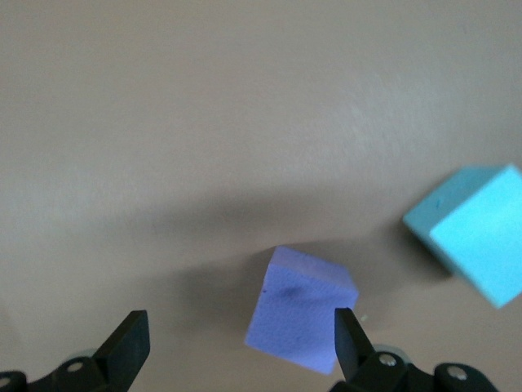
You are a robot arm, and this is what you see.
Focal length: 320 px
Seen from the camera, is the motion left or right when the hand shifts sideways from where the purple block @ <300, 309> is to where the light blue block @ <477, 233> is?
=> right
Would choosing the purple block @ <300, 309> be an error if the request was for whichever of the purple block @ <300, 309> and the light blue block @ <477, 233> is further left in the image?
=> no
